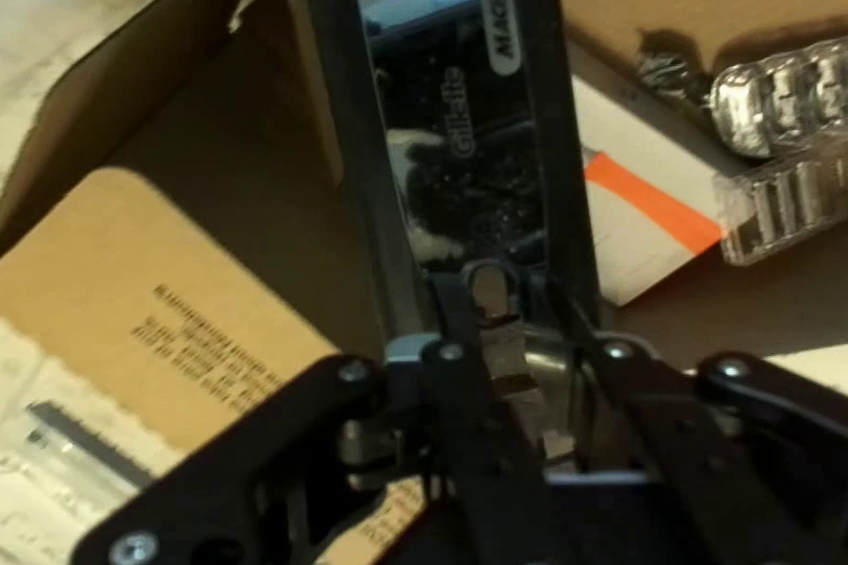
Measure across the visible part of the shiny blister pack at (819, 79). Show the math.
Real size ≈ 4.7 cm
Opposite edges: (811, 46), (833, 138)
Size in the image = √((833 - 811)² + (138 - 46)²) = 95 px
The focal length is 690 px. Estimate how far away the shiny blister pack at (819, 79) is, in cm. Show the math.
Depth = focal length · real size / size in the image = 690 · 4.7 / 95 = 34.1 cm
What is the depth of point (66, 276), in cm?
23.6
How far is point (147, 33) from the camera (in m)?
0.243
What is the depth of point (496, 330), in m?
0.163
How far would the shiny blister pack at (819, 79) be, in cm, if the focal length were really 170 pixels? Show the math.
Depth = focal length · real size / size in the image = 170 · 4.7 / 95 = 8.4 cm
